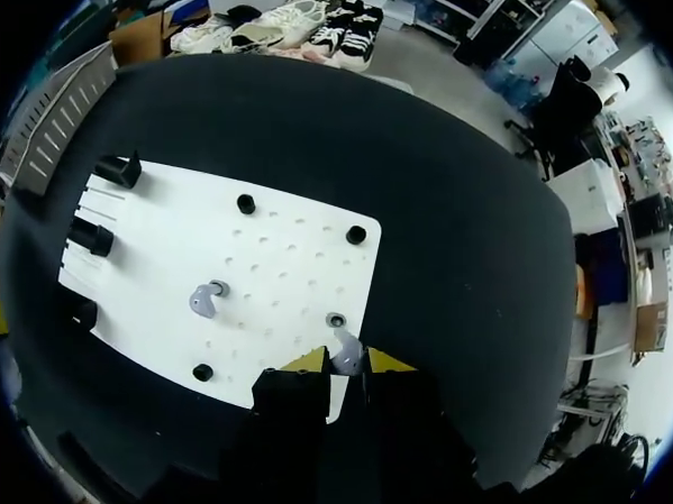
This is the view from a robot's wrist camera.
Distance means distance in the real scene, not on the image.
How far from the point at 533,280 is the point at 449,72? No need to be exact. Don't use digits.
two hundred thirty centimetres
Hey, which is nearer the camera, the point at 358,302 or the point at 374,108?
the point at 358,302
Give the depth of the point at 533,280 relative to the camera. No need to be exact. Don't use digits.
twenty-two centimetres
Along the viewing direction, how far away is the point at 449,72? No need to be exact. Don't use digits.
one hundred fifty-four centimetres
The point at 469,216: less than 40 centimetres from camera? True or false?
true
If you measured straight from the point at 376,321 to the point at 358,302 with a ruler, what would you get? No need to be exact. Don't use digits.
two centimetres
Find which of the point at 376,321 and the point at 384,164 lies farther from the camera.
the point at 384,164
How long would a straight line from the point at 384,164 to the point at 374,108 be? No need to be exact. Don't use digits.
seven centimetres
